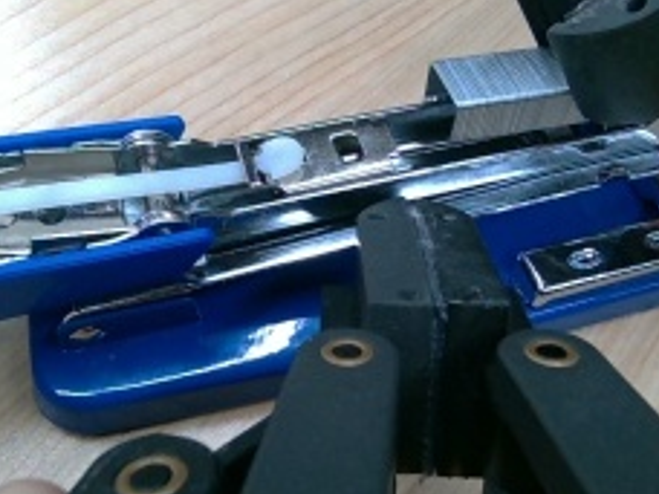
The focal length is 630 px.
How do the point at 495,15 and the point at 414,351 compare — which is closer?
the point at 414,351

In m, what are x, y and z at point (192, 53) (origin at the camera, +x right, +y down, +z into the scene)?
(-0.034, -0.049, 0.157)

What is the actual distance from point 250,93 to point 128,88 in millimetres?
28

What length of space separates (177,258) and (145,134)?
0.072ft

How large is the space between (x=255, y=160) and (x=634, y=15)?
5.7 centimetres

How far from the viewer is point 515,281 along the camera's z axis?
114 mm

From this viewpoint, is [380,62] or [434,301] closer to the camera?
[434,301]

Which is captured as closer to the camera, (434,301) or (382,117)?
(434,301)

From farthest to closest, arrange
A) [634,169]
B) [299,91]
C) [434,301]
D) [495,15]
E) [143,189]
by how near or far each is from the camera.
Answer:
[495,15], [299,91], [634,169], [143,189], [434,301]

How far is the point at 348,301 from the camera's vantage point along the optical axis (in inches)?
3.20

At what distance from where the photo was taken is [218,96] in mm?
150

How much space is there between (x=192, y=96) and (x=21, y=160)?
0.203 feet

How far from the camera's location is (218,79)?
15.3cm

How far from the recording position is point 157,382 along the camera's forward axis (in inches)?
3.88

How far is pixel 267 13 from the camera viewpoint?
0.170 metres

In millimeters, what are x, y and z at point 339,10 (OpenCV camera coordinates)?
(3, -66, 173)

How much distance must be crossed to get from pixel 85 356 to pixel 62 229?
0.023 m

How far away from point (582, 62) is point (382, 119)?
32 mm

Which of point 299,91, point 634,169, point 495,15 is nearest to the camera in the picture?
point 634,169

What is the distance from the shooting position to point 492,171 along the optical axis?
0.359 feet

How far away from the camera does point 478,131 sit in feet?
0.341

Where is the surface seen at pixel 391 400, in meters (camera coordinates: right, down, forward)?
(0.006, 0.014, 0.057)

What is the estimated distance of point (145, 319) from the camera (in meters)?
0.101
